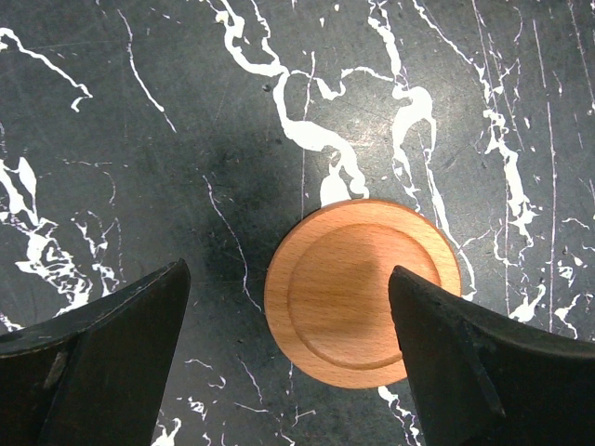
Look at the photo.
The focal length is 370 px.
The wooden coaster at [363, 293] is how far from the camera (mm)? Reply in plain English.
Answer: 166 mm from the camera.
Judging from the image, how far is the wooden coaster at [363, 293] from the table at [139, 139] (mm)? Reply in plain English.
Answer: I'd say 121 mm.
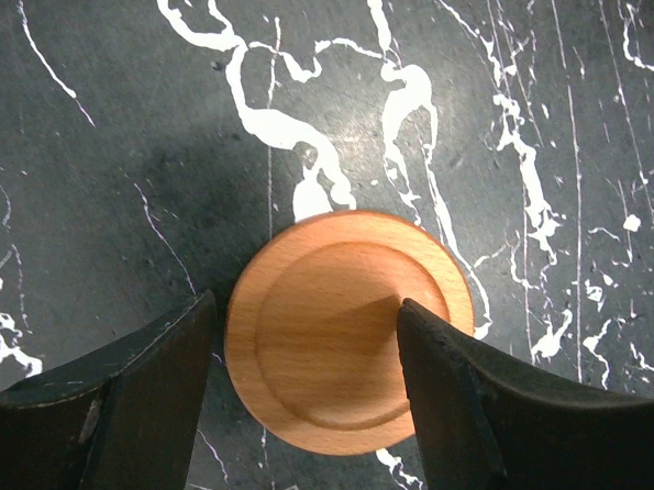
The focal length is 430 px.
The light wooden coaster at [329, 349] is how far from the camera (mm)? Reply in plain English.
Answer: 152 mm from the camera.
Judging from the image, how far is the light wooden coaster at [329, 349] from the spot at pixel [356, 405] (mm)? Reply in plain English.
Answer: I'd say 24 mm.
